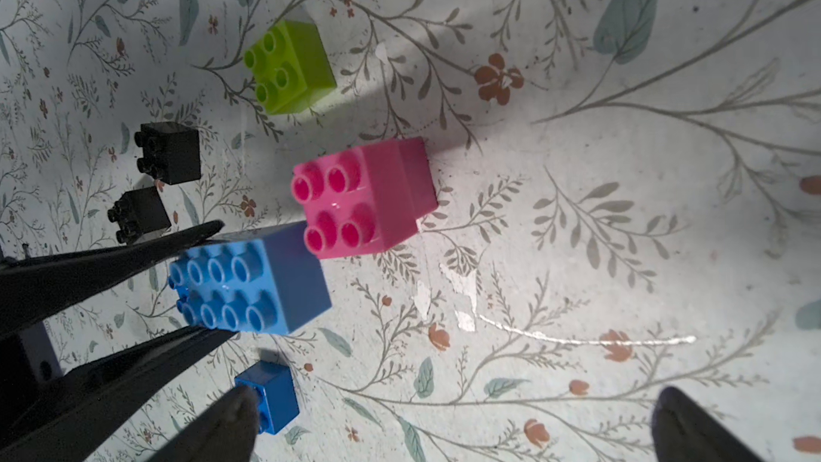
[request] To crop the lime green brick at (x=287, y=60) out of the photo while keeping the light blue brick at (x=251, y=284), which edge should you trim from: bottom or top?
[reply] Top.
[request] As the wrist camera sees it, which direction, right or left, brings the gripper toward contact with the light blue brick at (x=251, y=284)?
[reply] Left.
